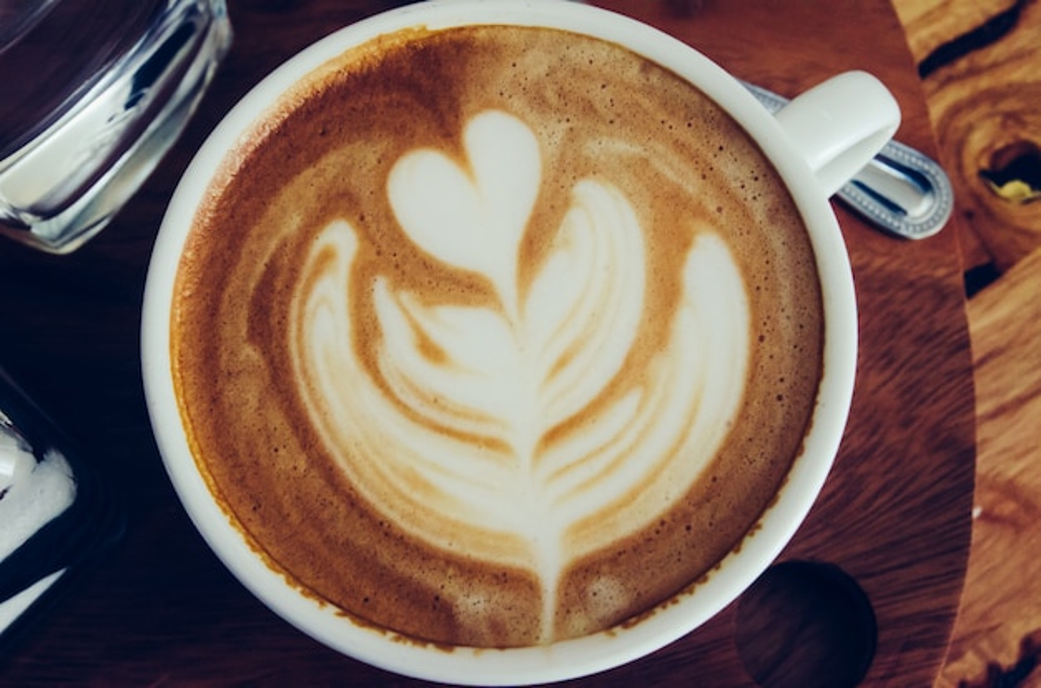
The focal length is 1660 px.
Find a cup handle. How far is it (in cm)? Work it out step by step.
Position in the image: (840, 125)
Endpoints: (805, 158), (883, 85)
Span in pixels = sqrt((883 - 805)**2 + (158 - 85)**2) = 107 px
Actual span ~ 1.6 cm
Depth = focal length * actual span / span in pixels = 1660 * 1.6 / 107 = 24.8 cm
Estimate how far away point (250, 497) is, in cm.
24.5
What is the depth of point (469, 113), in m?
0.252
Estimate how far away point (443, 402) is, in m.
0.246
